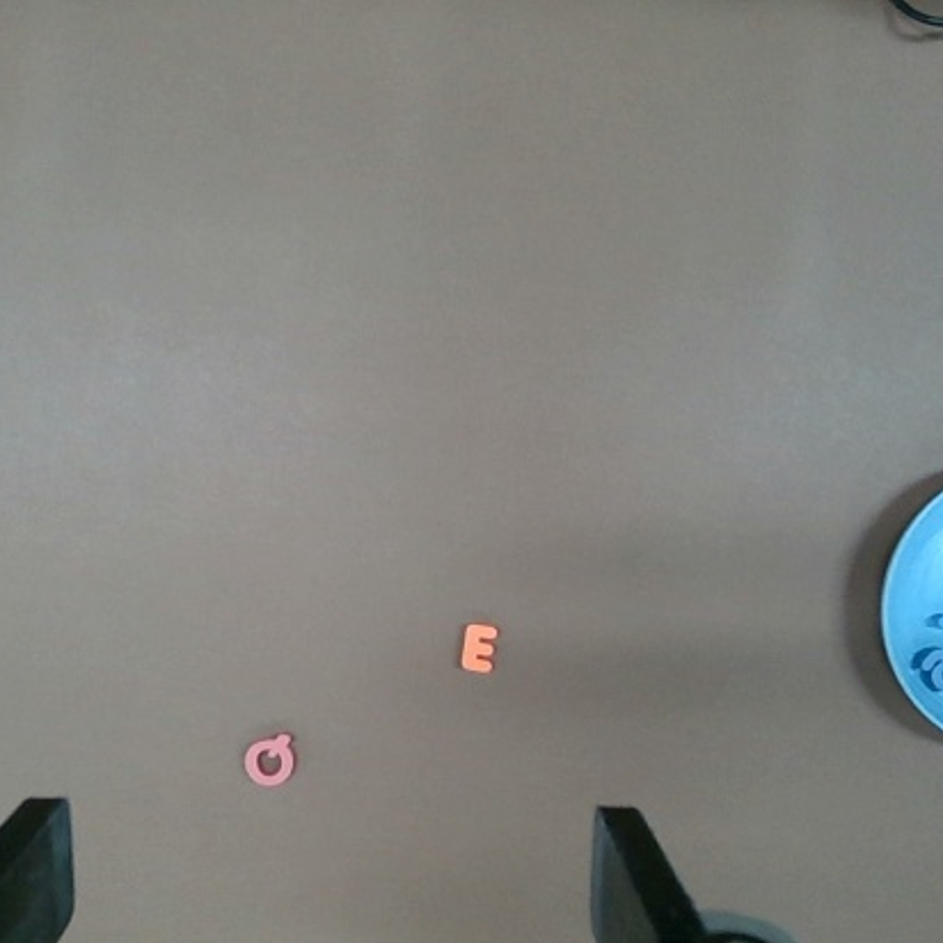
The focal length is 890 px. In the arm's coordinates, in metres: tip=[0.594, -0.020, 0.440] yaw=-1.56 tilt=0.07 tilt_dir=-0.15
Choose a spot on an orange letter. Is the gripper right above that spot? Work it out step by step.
Orange letter: at (481, 635)
Spot straight below the gripper: (369, 590)
Error right in the picture ~ 0.076 m
Error up in the picture ~ -0.031 m
Picture right, in the arm's axes = (cos(yaw), sin(yaw)) = (cos(-1.56), sin(-1.56)) = (0.011, -1.000)
Picture up, in the arm's axes = (-sin(yaw), cos(yaw)) = (1.000, 0.011)
Move = error right * picture right + error up * picture up = 0.076 * (0.011, -1.000) + (-0.031) * (1.000, 0.011) = (-0.030, -0.076) m
Goal = tip + move = (0.594, -0.020) + (-0.030, -0.076) = (0.564, -0.096) m
Distance to move = sqrt((-0.030)**2 + (-0.076)**2) = 0.082 m
Lined up (within 0.02 m)? 0.082 >= 0.02, so no
